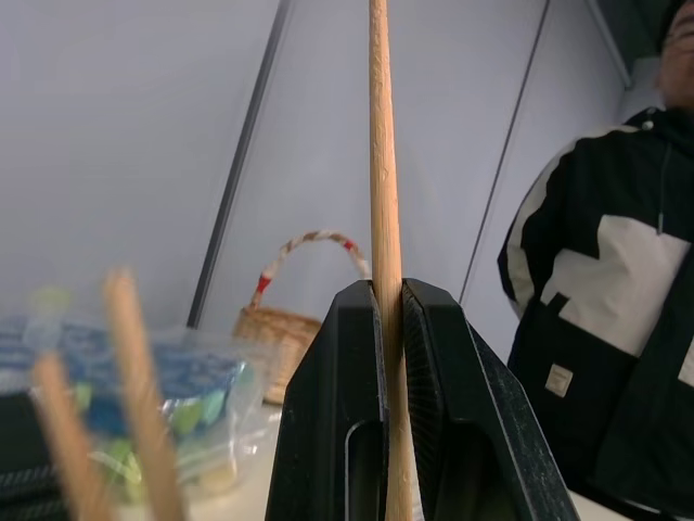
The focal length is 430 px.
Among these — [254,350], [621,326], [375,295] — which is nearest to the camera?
[375,295]

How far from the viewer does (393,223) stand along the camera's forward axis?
10.2 centimetres

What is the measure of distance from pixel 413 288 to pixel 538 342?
0.86 meters

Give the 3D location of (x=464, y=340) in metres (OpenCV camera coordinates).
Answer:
(0.020, 0.013, 0.071)

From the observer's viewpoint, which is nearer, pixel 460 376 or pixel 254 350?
pixel 460 376

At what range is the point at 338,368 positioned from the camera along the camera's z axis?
0.06 meters

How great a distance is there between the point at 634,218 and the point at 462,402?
2.929ft

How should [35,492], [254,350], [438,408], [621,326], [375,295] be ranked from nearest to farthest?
[438,408] → [375,295] → [35,492] → [254,350] → [621,326]

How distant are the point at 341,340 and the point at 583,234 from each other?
0.90 m

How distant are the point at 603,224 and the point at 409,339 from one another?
872 mm

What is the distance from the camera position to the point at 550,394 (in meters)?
0.80

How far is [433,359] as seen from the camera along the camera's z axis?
67 millimetres

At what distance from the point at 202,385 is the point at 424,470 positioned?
1.286ft

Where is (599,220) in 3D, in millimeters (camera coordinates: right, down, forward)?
(484, -80, 815)

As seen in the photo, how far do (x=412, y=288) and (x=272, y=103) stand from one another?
988mm

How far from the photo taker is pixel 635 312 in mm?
740

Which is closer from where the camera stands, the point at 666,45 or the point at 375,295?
the point at 375,295

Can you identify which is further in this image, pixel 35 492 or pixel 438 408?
pixel 35 492

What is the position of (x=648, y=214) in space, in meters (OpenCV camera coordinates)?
(0.552, -0.088, 0.772)

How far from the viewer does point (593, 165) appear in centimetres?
85.7

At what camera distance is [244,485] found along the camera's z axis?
39.9cm

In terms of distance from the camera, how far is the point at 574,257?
0.85 meters

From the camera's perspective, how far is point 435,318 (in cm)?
7.5
